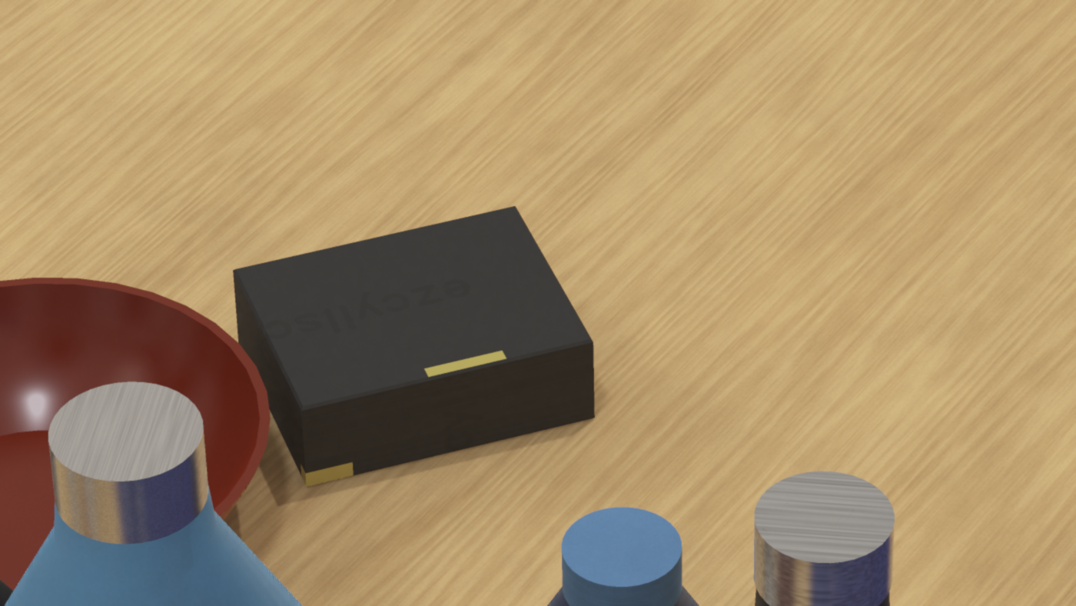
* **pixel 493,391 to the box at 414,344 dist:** 0.03 m
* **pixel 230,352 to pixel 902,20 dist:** 0.30 m
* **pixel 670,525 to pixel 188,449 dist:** 0.29 m
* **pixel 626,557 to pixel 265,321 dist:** 0.24 m
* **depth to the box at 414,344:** 1.40 m
